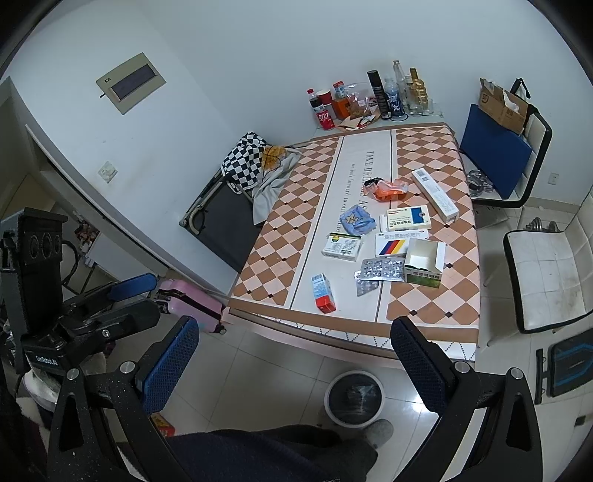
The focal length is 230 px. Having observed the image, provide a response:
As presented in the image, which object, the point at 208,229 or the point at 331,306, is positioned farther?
the point at 208,229

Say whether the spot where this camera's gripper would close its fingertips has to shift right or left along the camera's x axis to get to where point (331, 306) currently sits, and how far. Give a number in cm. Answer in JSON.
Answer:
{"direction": "right", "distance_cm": 8.0}

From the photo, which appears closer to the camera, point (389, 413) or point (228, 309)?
point (228, 309)

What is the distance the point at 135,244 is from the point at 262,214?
5.480 feet

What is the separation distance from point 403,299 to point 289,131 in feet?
4.187

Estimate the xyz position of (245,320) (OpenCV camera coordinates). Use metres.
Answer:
(-0.144, 0.199, 0.631)

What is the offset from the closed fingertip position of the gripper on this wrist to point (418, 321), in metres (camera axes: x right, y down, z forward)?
(0.261, 0.113, 0.290)

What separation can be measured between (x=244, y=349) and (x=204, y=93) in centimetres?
173.4

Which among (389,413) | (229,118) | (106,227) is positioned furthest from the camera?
(106,227)

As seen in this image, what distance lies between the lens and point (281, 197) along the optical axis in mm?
878

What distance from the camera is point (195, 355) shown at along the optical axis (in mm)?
1507

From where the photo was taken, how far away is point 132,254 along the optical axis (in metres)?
2.019

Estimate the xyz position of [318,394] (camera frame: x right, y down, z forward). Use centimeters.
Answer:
(12.1, 75.2, 102.9)

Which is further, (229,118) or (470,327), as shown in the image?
(229,118)

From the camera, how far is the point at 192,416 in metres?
1.200

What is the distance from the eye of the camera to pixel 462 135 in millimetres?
885

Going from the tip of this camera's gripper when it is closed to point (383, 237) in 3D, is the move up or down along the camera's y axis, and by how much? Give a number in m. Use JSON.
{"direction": "up", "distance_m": 0.074}

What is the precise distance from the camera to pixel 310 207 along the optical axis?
76.9 centimetres

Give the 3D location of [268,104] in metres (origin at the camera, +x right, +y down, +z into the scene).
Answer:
(-0.163, -0.897, 1.184)

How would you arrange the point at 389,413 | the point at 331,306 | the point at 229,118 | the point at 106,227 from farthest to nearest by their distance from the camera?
the point at 106,227 > the point at 229,118 > the point at 389,413 > the point at 331,306

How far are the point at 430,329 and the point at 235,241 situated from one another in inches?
49.77

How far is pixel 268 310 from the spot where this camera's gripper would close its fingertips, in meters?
0.504

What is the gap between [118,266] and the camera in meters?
1.911

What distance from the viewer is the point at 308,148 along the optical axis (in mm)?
1017

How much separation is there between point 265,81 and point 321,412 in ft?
6.005

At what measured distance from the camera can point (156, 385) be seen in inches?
2.64

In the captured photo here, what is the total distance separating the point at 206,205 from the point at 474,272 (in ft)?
4.273
